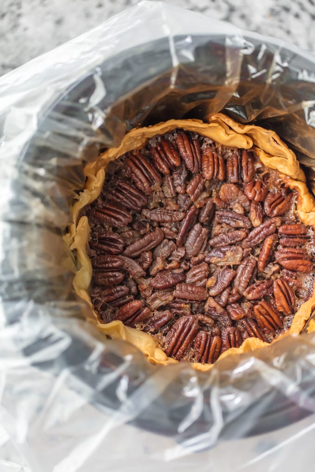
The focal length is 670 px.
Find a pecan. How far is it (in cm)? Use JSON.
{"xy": [163, 215], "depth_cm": 50.6}
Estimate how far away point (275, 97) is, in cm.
45.2
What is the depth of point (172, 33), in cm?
43.4
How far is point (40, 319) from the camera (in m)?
0.405
